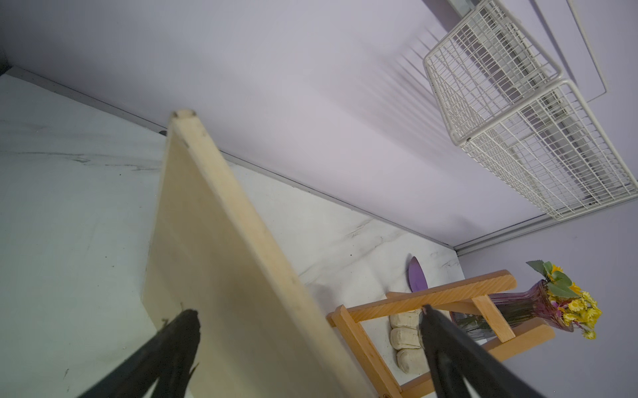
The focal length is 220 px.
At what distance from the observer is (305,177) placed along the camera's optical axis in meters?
0.52

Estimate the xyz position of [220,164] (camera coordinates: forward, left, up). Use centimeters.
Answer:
(9.5, 4.0, 1.3)

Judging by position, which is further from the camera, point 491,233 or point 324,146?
point 491,233

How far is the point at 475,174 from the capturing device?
1.718 ft

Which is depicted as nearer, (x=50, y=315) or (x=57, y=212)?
(x=50, y=315)

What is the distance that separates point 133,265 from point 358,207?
1.584ft

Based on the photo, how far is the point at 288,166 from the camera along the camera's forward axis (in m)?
0.49

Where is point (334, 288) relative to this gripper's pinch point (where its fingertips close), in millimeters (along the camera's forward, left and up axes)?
(346, -40, -120)

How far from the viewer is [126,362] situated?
6.4cm

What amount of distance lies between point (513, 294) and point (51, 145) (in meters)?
0.90

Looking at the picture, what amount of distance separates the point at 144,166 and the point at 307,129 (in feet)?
0.89

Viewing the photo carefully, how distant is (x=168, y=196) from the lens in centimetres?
12.3

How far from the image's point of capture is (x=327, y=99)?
0.37 metres

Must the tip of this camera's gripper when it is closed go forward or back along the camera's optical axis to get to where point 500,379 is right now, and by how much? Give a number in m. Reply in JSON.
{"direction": "back", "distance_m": 0.033}

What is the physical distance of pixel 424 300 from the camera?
336mm

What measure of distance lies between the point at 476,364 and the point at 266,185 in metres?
0.43

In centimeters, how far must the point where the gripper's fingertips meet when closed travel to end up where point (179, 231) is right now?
9.0

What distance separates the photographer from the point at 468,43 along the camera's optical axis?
282mm

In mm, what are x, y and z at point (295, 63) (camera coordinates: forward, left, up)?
(325, 28, 181)

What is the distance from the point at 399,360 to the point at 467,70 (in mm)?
492

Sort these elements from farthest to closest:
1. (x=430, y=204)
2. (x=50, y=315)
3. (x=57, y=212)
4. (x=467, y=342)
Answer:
(x=430, y=204), (x=57, y=212), (x=50, y=315), (x=467, y=342)

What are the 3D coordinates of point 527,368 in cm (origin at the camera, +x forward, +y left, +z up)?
(60.6, -58.0, -43.8)

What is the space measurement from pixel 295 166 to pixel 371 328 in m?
0.35

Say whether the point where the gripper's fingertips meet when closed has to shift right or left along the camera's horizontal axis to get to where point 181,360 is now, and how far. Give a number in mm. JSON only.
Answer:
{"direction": "left", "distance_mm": 48}

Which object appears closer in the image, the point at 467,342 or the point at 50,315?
the point at 467,342

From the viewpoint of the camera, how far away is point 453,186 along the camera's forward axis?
0.55 meters

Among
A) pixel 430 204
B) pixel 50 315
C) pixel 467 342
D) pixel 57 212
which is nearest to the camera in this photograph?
pixel 467 342
